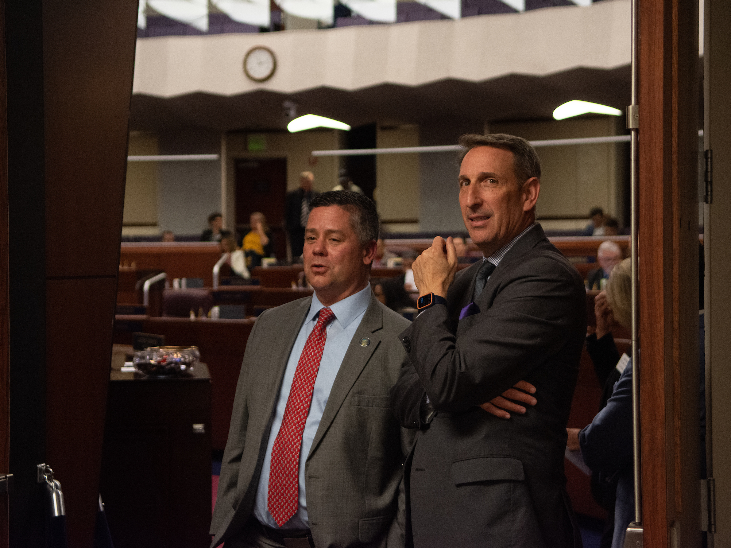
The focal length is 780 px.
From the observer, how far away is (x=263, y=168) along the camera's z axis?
15699 mm

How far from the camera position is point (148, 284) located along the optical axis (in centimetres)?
629

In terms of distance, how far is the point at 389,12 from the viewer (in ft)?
38.6

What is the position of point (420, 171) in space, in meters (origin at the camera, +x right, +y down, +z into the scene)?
(1.02, -1.90, 14.41)

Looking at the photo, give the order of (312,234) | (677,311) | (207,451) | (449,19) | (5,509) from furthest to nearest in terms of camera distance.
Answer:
(449,19)
(207,451)
(312,234)
(5,509)
(677,311)

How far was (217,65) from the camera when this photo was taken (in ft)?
40.7

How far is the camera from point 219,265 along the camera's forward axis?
9233 millimetres

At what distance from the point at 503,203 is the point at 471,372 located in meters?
0.37

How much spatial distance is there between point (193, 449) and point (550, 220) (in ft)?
38.5

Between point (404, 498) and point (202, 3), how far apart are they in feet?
39.7

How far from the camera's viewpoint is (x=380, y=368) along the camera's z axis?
179 cm

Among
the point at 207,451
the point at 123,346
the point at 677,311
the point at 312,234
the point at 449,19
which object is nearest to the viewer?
the point at 677,311

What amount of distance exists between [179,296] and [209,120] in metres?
8.29

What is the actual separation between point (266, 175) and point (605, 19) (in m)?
7.69

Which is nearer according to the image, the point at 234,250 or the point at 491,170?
the point at 491,170

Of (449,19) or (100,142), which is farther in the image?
(449,19)

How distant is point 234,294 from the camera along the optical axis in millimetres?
6847

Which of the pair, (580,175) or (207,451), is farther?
(580,175)

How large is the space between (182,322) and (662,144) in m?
4.25

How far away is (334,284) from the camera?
6.12ft

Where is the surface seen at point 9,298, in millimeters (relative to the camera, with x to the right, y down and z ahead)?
(-728, 51, 1597)

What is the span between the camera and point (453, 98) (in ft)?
41.0

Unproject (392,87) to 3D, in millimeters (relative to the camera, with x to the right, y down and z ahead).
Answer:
(425, -2915, 12071)
